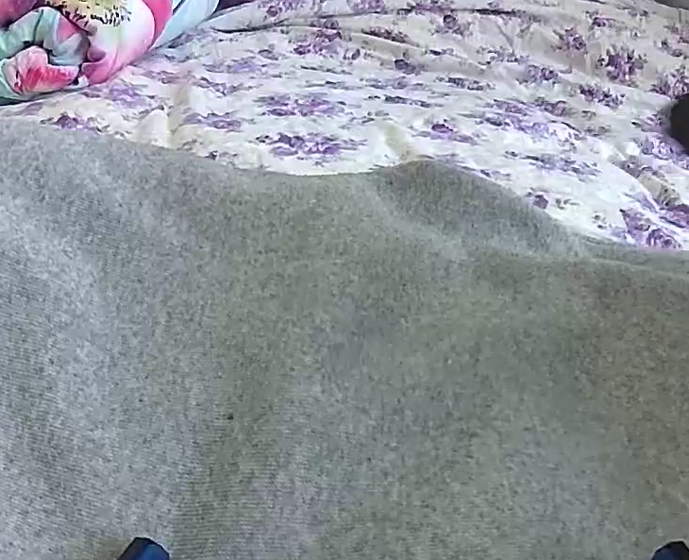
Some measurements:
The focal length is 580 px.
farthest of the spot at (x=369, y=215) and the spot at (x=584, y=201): the spot at (x=584, y=201)
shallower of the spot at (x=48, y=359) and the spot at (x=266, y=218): the spot at (x=48, y=359)
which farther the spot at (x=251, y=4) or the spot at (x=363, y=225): the spot at (x=251, y=4)
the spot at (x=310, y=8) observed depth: 70.5 cm
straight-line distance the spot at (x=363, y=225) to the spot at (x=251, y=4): 73.1 cm
